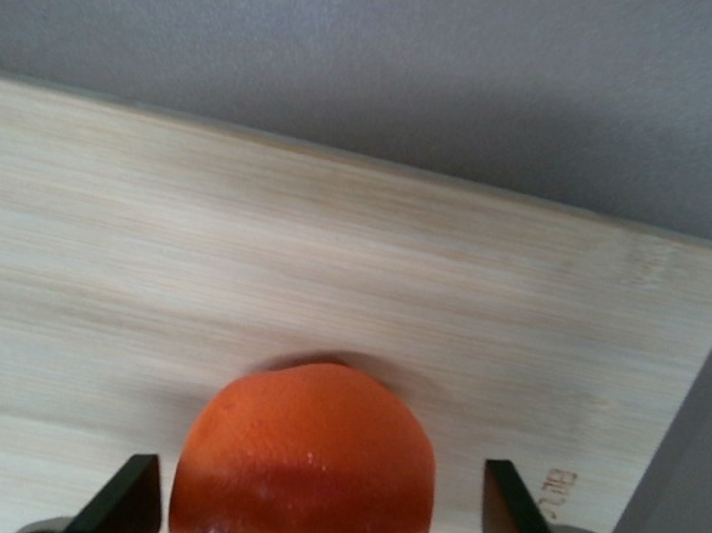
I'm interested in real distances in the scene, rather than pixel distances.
pixel [679, 106] distance from pixel [196, 479] = 17 cm
which farther pixel [679, 106] or pixel [676, 470] = pixel [676, 470]
pixel [107, 366] distance from lens = 18 cm
farther from camera (pixel [431, 282] vs pixel [196, 479]) = pixel [431, 282]
true distance pixel [674, 43] to pixel [107, 366] = 19 cm
